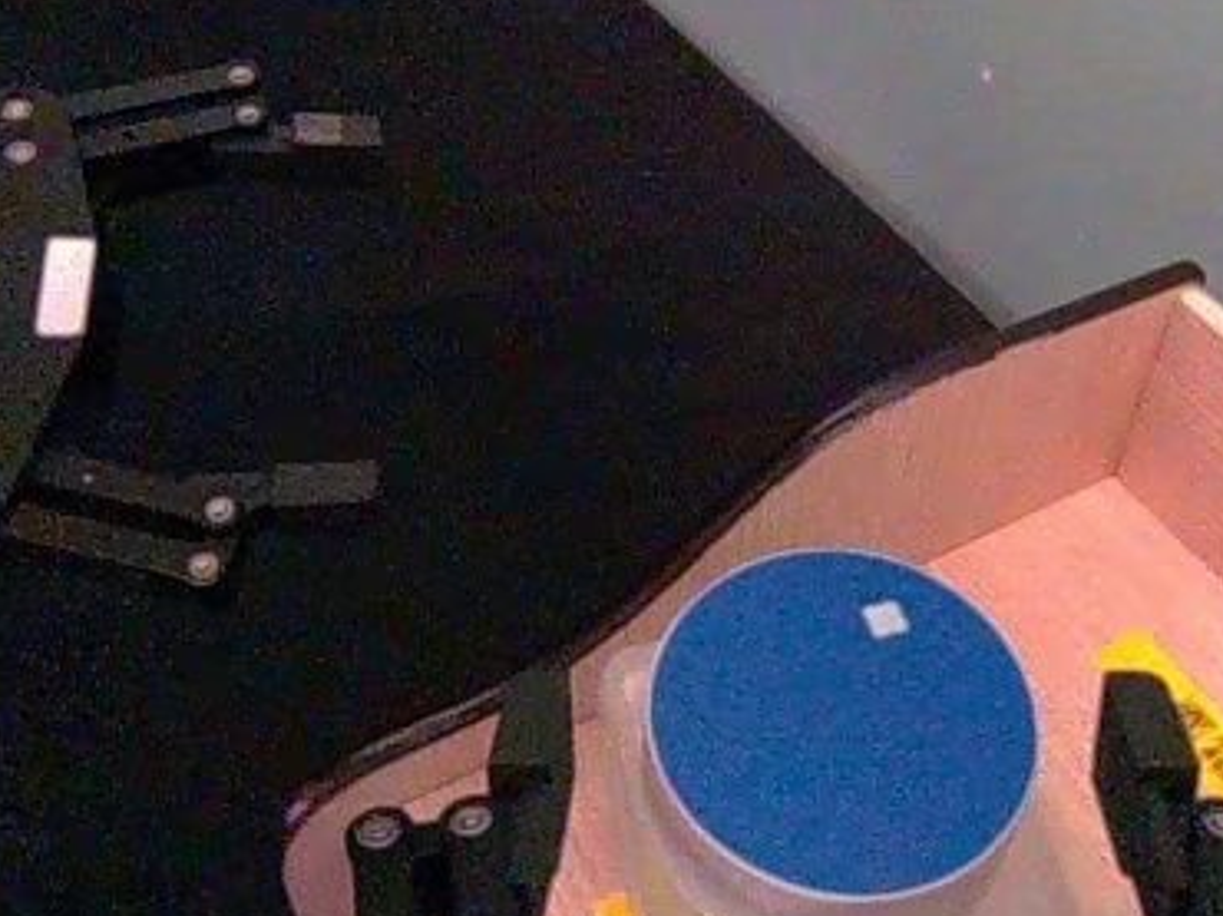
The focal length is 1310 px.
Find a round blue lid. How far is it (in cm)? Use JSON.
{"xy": [837, 725], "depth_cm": 15.5}
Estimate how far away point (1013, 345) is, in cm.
23.5
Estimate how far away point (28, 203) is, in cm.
23.9
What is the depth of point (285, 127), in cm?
26.9
